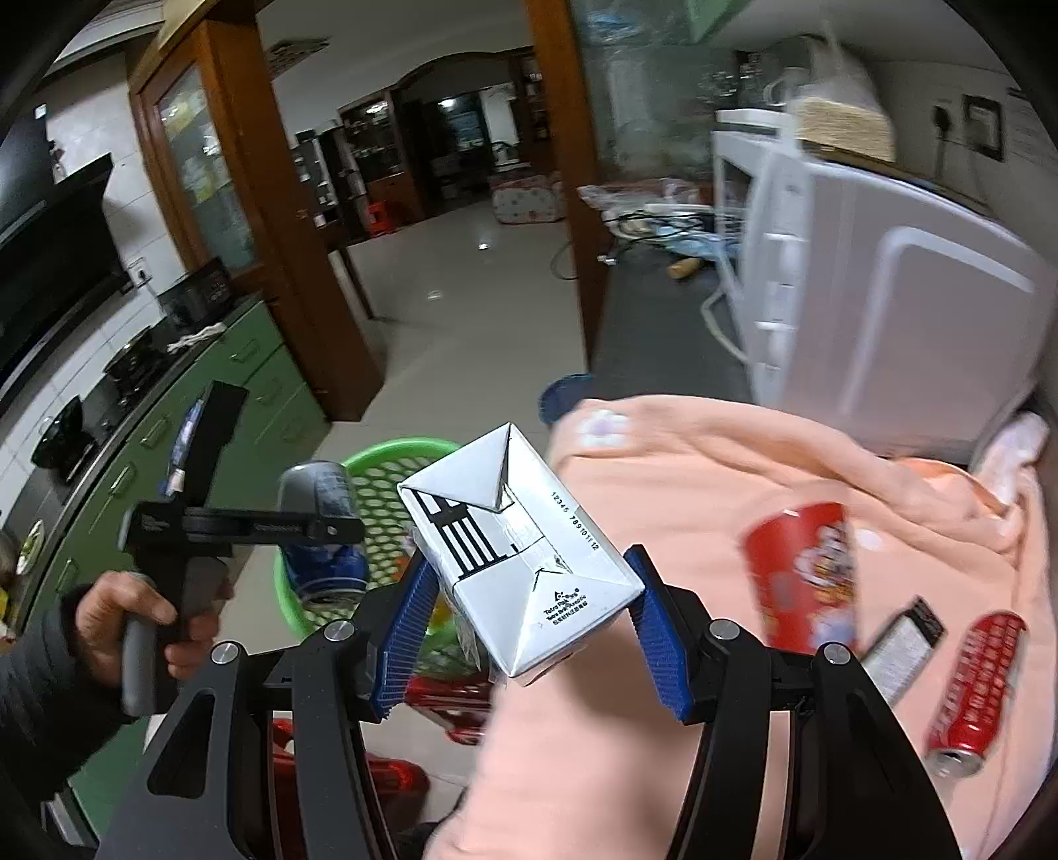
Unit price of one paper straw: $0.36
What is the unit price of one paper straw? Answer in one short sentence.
One paper straw costs $0.36.
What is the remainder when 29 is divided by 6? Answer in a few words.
The remainder is 5
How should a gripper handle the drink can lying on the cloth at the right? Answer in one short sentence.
Grip it gently around its middle so that it doesn't dent or roll away.
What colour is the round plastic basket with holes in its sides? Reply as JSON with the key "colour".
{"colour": "green"}
The peach-cloth-covered desk at (x=695, y=497) or the milk carton at (x=523, y=556): which one is nearer the camera?
The milk carton is the nearer one.
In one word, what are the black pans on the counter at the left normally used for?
Cooking
How far should the jaws open to grab the milk carton at (x=523, y=556)?
I'd estimate 43mm.
